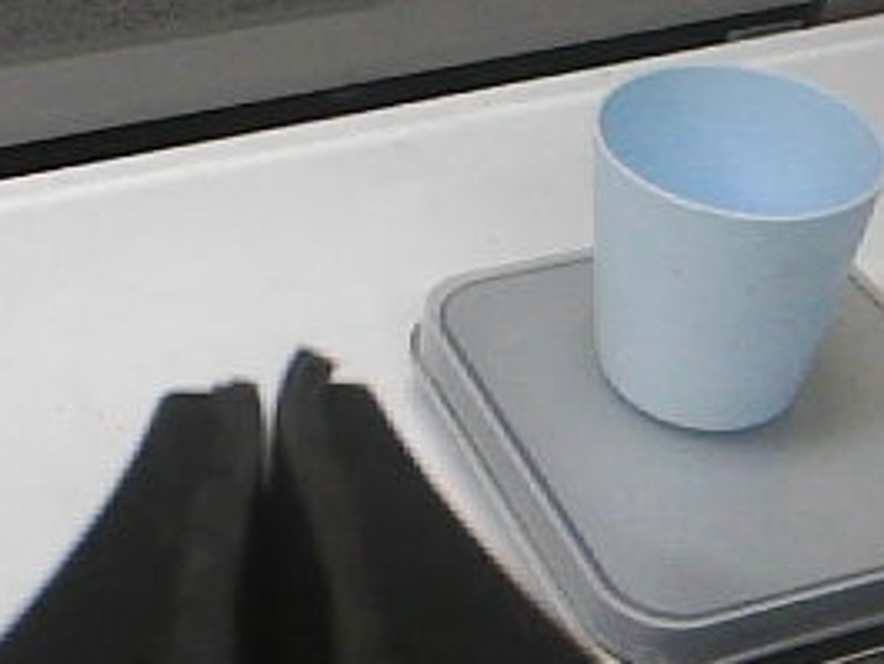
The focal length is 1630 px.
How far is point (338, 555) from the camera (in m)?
0.09
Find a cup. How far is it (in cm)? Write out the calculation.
Position in the image: (738, 175)
Endpoints: (738, 68), (738, 428)
Size in the image = 428 - 68 = 360 px
Actual size ≈ 10.0 cm
Depth = focal length * actual size / size in the image = 1630 * 10.0 / 360 = 45.3 cm
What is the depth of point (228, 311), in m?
0.56
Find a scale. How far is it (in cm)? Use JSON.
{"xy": [855, 592], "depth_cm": 41.7}
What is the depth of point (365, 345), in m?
0.55
